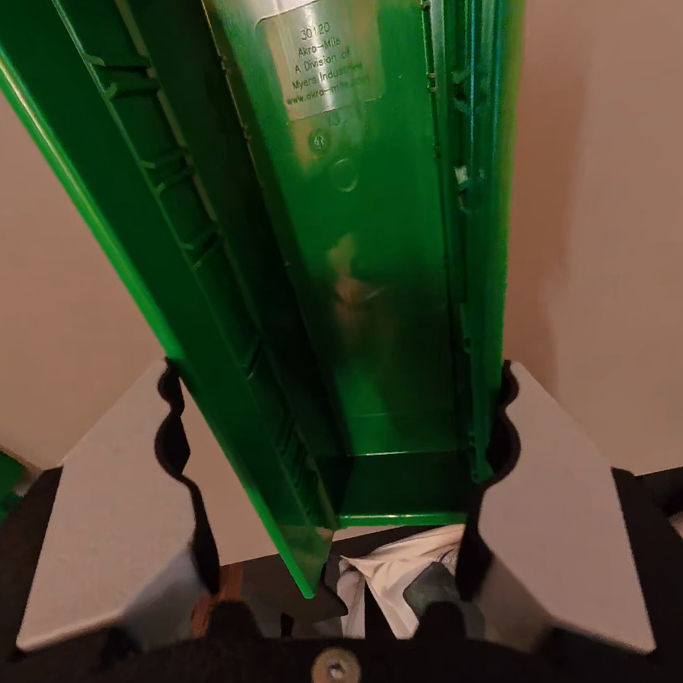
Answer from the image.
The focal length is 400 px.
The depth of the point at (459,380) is 0.188 meters.
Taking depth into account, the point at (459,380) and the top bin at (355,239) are 0.080 meters apart.
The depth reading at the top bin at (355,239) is 0.185 meters.
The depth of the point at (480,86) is 0.104 meters.
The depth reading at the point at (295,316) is 0.202 meters.
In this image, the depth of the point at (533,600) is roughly 0.057 meters.
